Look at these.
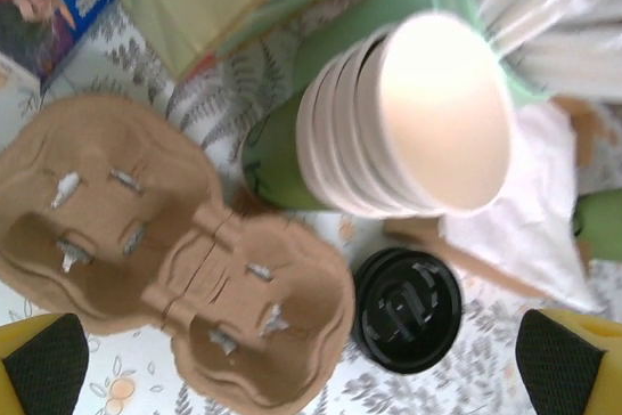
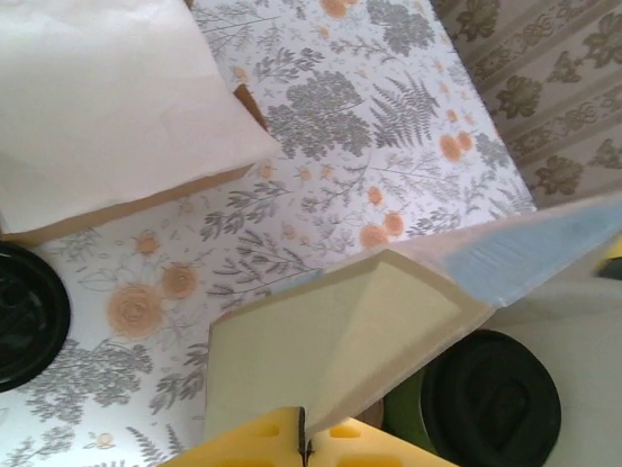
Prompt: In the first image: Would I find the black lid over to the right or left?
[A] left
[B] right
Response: [B]

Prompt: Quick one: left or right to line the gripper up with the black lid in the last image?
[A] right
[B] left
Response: [B]

